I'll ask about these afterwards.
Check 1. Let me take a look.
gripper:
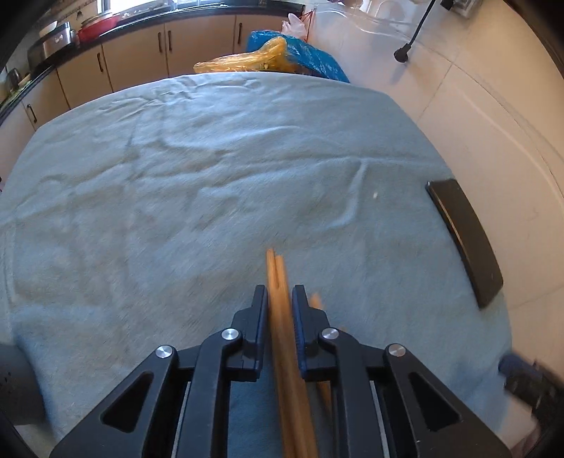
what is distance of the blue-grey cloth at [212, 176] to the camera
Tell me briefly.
The depth is 161 millimetres.

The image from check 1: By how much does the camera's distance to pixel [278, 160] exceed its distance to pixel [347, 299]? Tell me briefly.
Pixel [278, 160] sits 43 millimetres further back.

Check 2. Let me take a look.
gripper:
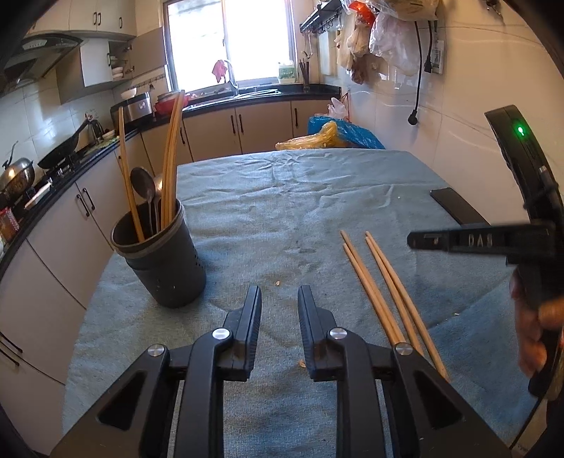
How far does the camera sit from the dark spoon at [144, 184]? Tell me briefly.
191 millimetres from the camera.

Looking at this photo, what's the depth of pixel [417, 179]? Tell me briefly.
I'd estimate 409 millimetres.

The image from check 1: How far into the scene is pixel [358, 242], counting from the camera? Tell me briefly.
Depth: 157 millimetres.

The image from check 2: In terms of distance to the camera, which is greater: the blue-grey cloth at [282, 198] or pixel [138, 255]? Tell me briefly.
the blue-grey cloth at [282, 198]

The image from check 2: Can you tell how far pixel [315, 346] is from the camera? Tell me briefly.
Estimated at 76 millimetres.

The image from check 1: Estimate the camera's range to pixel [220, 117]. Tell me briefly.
Looks like 197 millimetres.

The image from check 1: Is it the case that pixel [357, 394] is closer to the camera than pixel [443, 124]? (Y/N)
Y

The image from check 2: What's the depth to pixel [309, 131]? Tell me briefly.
The camera is 942 millimetres from pixel [309, 131].

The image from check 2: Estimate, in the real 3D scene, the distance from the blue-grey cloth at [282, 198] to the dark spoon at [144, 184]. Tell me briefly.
Roughly 231 millimetres.

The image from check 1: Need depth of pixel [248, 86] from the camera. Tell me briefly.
About 238 millimetres from the camera.

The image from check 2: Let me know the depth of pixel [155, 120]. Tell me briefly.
Maybe 1185 millimetres.

